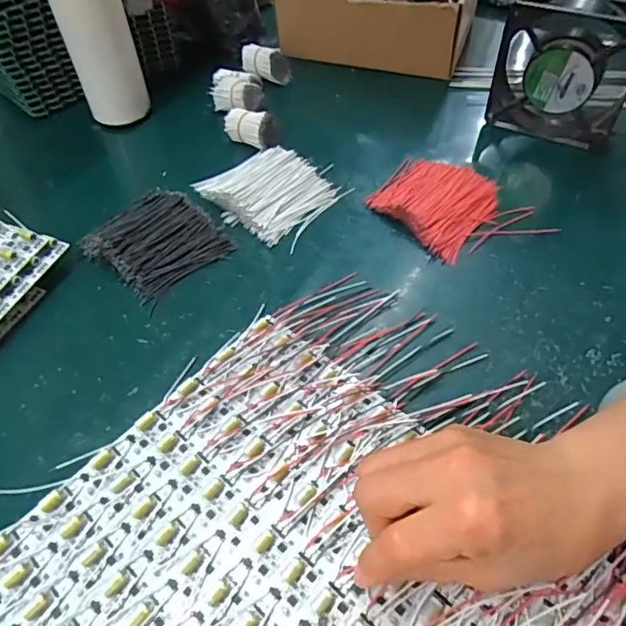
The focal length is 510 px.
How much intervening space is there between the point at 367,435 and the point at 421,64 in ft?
1.461

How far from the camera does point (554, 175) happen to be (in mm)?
516

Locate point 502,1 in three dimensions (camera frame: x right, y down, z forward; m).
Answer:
(0.247, -0.408, 0.670)

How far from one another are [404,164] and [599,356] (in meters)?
0.244

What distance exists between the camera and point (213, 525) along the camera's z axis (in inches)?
11.77

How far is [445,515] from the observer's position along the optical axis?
22.0cm

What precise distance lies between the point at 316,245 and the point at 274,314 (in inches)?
3.22

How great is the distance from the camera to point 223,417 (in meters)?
0.341

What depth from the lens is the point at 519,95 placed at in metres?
0.500

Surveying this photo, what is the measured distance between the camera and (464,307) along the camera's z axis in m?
0.393

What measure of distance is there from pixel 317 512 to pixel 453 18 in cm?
48.6

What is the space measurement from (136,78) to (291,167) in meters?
0.201

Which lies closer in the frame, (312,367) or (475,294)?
(312,367)

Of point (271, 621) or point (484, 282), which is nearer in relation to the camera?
point (271, 621)

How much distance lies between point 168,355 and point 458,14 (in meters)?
0.440

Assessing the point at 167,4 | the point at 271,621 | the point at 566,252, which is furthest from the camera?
the point at 167,4

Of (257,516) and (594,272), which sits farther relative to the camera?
(594,272)

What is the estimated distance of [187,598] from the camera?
0.906ft

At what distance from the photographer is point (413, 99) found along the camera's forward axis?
0.570m

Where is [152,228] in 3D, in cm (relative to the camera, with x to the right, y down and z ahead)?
(-13.6, -7.1, 43.1)

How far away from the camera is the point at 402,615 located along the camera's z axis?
0.881 feet

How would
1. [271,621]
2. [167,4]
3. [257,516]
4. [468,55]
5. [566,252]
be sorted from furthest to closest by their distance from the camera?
[468,55] → [167,4] → [566,252] → [257,516] → [271,621]

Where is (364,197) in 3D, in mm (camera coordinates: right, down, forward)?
(48, -107, 475)
